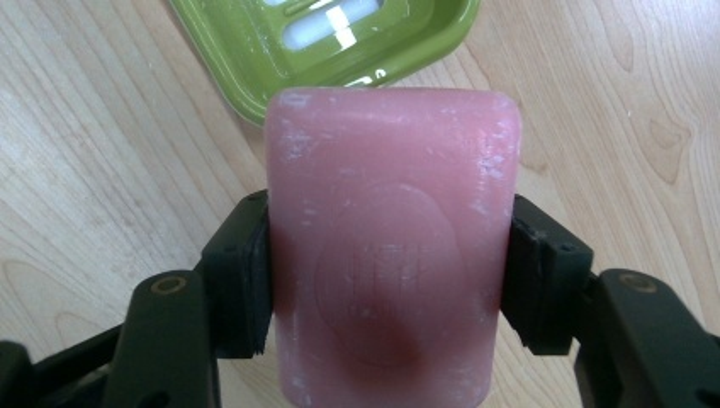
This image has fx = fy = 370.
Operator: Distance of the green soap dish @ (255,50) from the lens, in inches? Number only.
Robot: 5.6
